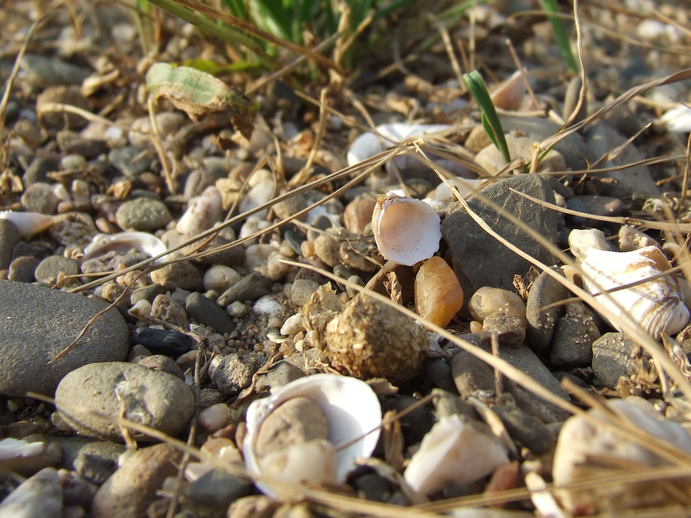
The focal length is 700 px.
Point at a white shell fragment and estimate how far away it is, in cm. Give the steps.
Location: (615, 448)
Endpoints: (555, 484), (682, 427)
Size in pixels = sqrt((682 - 555)**2 + (484 - 427)**2) = 139 px
True size ~ 2.0 cm
Distance from the camera = focal length * true size / size in pixels = 700 * 2.0 / 139 = 10.1 cm
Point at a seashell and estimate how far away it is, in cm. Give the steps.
Location: (340, 416)
Endpoints: (244, 442), (381, 408)
Size in pixels = sqrt((381 - 244)**2 + (442 - 408)**2) = 141 px
True size ~ 2.4 cm
Distance from the camera = focal length * true size / size in pixels = 700 * 2.4 / 141 = 11.9 cm
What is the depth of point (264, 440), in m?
0.114
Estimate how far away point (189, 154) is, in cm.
19.1
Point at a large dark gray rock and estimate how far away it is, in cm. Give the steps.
Location: (486, 248)
Endpoints: (459, 279), (547, 183)
Size in pixels = sqrt((547 - 459)**2 + (279 - 183)**2) = 130 px
True size ~ 2.7 cm
Distance from the camera = focal length * true size / size in pixels = 700 * 2.7 / 130 = 14.5 cm
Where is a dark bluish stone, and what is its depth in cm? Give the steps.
Location: (162, 341)
Endpoints: (130, 336), (192, 346)
Size in pixels = sqrt((192 - 130)**2 + (346 - 336)**2) = 63 px
True size ~ 1.3 cm
Distance from the camera = focal length * true size / size in pixels = 700 * 1.3 / 63 = 14.4 cm
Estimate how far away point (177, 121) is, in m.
0.194
